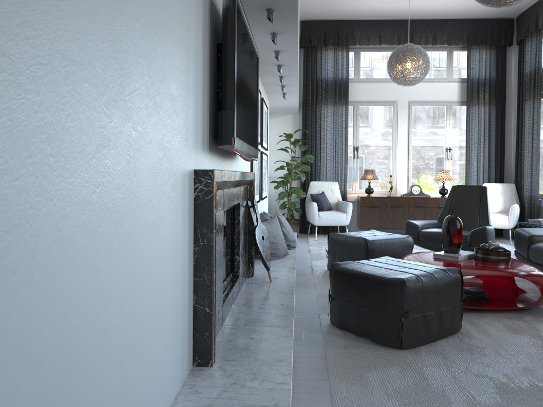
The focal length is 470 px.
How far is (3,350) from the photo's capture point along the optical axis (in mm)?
646

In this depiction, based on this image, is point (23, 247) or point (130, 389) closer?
point (23, 247)

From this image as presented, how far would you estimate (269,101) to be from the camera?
20.4ft

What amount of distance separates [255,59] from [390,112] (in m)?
4.74

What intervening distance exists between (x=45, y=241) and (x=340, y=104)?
679 cm

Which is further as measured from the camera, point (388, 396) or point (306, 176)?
point (306, 176)

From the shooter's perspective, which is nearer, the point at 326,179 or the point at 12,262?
the point at 12,262

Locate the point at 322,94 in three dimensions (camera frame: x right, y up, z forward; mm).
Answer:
(787, 1394, 7223)

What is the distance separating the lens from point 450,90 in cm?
724

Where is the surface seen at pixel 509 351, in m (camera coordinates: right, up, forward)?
(1.23, -0.86, 2.42)

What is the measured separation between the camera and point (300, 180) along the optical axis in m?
6.77

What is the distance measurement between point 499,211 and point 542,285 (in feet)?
13.7

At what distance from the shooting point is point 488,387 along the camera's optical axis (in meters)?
2.01

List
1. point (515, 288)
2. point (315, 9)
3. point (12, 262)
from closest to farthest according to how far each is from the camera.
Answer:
point (12, 262), point (515, 288), point (315, 9)

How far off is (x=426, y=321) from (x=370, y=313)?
291 mm

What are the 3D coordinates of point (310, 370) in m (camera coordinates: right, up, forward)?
(0.18, -0.86, 2.17)

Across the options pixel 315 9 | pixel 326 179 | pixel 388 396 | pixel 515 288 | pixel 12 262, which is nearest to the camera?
pixel 12 262

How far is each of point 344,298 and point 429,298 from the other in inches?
18.4

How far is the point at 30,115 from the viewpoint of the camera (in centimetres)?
70

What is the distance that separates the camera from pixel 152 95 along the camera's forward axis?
1288mm

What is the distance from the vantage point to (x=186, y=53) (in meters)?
1.68

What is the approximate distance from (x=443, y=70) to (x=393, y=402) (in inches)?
252

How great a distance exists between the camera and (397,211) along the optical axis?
22.4 ft
